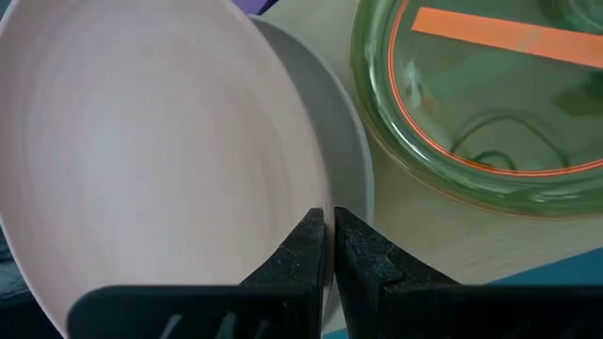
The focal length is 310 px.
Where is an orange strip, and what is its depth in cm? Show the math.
Pixel: (575, 47)
Edge pixels: (507, 49), (512, 21)
Size in pixels = sqrt((512 - 507)^2 + (49 - 21)^2) = 28 px
Real size: about 1.2 cm
Depth = focal length * real size / size in pixels = 310 * 1.2 / 28 = 13.3 cm
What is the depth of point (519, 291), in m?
0.035
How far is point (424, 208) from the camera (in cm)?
14.7
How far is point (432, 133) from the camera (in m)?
0.147
